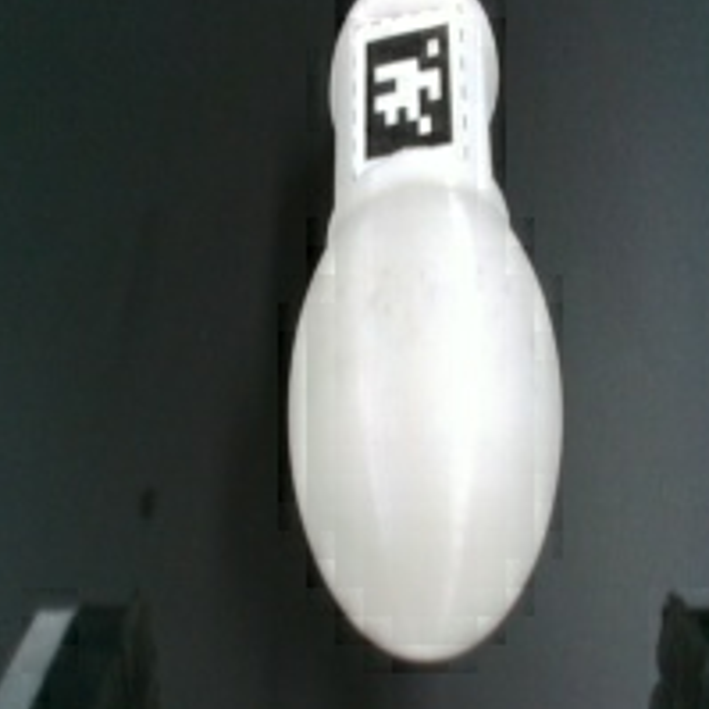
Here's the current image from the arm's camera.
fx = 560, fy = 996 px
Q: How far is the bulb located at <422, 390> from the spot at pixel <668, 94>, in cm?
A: 12.5 centimetres
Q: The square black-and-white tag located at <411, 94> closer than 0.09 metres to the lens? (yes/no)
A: no
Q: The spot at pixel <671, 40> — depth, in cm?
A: 18.2 centimetres
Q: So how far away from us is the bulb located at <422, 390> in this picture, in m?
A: 0.106 metres
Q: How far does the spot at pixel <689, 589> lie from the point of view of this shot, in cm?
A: 15.0 centimetres
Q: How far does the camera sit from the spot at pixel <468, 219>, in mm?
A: 113 millimetres
